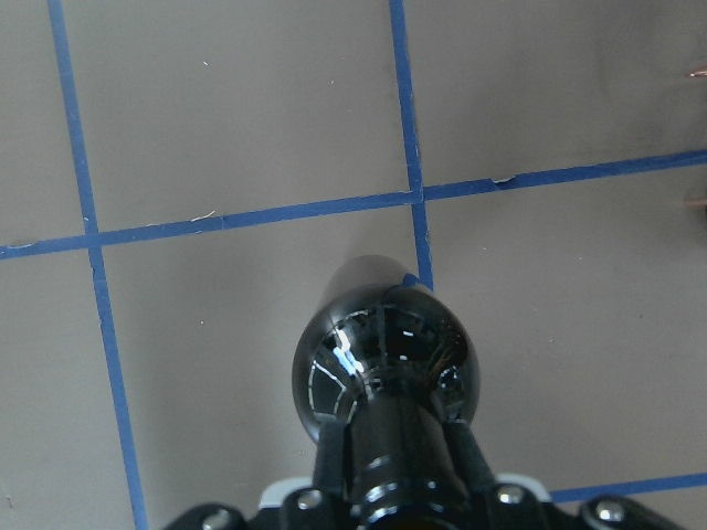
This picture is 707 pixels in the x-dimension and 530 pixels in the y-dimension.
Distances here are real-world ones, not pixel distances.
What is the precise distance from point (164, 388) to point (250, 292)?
101mm

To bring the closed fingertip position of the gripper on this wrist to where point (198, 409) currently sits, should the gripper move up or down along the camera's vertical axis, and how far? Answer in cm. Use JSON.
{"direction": "down", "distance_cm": 5.3}

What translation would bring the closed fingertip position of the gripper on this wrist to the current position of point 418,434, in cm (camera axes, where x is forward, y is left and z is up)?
(-2.6, -0.4, 1.5)

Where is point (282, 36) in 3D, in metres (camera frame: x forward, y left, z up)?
(0.362, 0.055, 0.160)

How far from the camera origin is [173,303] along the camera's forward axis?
0.383 meters

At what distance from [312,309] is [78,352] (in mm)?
182

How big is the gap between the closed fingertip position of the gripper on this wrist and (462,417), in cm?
4.2

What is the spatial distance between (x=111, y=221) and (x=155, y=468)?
0.193 metres

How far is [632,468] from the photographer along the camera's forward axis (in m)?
0.385

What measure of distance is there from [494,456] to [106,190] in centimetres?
35.2

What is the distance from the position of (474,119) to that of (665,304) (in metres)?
0.194

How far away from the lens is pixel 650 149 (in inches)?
14.28

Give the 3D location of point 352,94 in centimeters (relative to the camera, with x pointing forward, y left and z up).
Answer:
(36.5, 0.5, 12.0)

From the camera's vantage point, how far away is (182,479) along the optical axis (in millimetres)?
396

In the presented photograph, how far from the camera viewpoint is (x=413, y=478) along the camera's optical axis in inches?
4.48

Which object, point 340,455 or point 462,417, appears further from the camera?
point 462,417

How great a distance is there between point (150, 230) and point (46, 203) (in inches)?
3.16

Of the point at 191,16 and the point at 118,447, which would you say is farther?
the point at 118,447

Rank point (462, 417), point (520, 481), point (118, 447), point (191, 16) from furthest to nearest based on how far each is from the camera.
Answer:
point (118, 447)
point (191, 16)
point (462, 417)
point (520, 481)

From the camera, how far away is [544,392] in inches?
15.01

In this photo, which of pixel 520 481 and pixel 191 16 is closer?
pixel 520 481

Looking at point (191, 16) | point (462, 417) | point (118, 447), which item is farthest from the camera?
point (118, 447)

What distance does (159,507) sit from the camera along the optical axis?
1.306ft

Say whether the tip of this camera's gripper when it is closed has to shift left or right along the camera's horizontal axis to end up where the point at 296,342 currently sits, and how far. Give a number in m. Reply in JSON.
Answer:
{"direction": "left", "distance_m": 0.058}

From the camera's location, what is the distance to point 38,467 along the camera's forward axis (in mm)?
398

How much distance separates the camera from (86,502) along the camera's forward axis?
40.0 cm

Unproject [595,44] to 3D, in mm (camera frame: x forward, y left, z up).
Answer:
(357, -165, 152)
